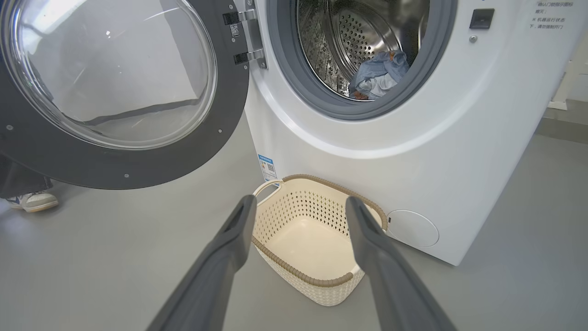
> Which is nearer to the camera, would you say: the surface at (x=466, y=294) or the steel drum @ (x=363, y=37)?
surface at (x=466, y=294)
> Which is nearer to the camera, would you say: the surface at (x=349, y=28) or the surface at (x=193, y=147)?
surface at (x=193, y=147)
> Which is nearer to the camera, would you say: the surface at (x=122, y=264) or the surface at (x=534, y=97)?
surface at (x=534, y=97)
> How far does the camera sit from the surface at (x=54, y=320) in millimetres? Just the number.
483
> distance from camera to the surface at (x=339, y=194) in millimetres? Just the number.
522
